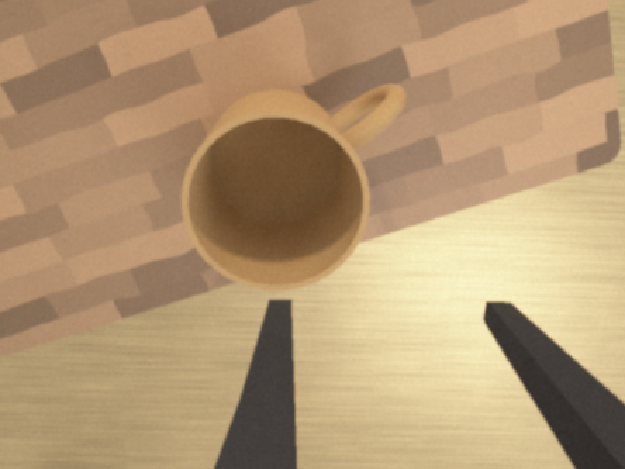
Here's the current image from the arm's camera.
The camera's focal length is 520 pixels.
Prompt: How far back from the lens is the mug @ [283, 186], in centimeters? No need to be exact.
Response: 33 cm

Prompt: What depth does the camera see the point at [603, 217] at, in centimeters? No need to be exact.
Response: 35 cm

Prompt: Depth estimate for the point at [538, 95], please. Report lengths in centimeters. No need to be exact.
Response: 32 cm

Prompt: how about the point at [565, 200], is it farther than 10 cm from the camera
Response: yes

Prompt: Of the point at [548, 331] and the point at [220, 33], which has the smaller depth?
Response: the point at [220, 33]

